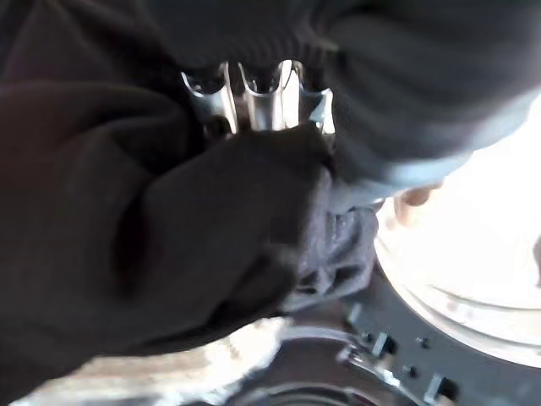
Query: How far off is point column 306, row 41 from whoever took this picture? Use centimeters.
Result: Roughly 6.4 cm.
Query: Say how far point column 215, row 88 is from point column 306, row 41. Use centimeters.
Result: Roughly 3.9 cm.
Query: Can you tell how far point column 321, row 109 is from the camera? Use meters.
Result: Roughly 0.104 m.
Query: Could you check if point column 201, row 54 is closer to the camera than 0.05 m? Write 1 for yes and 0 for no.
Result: 0
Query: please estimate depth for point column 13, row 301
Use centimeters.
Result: Roughly 8.0 cm.
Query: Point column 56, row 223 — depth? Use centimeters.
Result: Roughly 8.0 cm.
